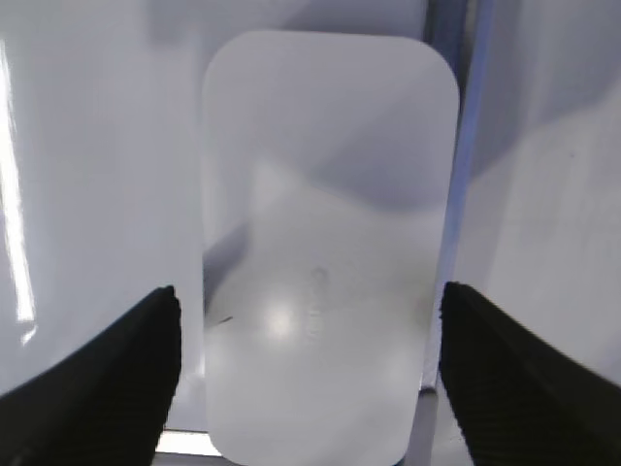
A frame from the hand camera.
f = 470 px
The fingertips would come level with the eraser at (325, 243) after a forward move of 0.010 m.
